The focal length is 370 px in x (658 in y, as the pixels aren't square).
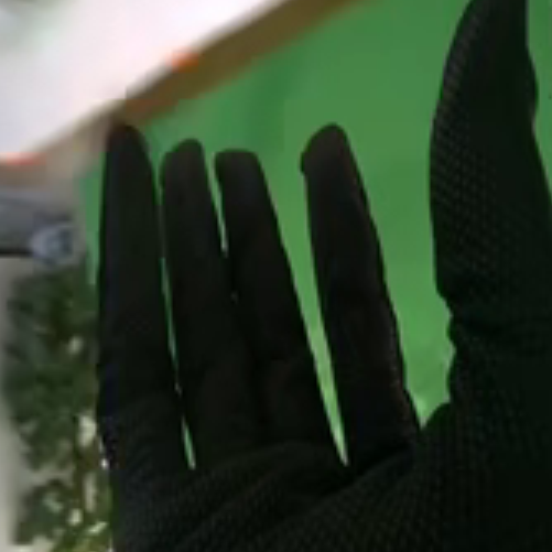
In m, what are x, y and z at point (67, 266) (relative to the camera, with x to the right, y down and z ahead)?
(-1.564, -0.044, 2.848)

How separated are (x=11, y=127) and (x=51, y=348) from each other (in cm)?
288.4

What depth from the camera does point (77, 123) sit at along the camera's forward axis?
317 millimetres

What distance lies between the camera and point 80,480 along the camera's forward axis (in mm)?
2786

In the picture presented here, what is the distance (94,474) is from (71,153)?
285.0 centimetres

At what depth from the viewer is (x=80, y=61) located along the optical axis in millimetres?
263

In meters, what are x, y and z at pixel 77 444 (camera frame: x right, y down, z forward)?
(-1.456, 0.696, 2.804)

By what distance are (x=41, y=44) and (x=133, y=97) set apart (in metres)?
0.089

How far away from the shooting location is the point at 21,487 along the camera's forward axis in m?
2.694

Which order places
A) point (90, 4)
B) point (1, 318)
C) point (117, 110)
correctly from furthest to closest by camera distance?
point (1, 318) → point (117, 110) → point (90, 4)

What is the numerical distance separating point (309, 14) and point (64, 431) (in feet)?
9.791

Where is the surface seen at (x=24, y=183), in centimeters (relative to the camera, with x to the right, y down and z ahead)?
(-23.5, -4.9, 35.4)

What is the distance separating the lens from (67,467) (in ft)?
9.082

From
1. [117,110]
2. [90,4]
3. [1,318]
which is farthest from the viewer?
[1,318]

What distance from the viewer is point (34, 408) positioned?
8.876 feet

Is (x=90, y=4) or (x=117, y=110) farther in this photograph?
(x=117, y=110)

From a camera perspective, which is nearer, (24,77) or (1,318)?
(24,77)

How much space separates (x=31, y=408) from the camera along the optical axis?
8.864 ft

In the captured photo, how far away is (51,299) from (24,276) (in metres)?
0.210

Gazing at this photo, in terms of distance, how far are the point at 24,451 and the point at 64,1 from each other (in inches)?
121.89

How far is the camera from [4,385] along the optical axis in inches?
105.57

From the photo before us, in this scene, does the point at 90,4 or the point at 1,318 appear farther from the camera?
the point at 1,318

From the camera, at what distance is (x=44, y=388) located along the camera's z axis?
2.727 metres
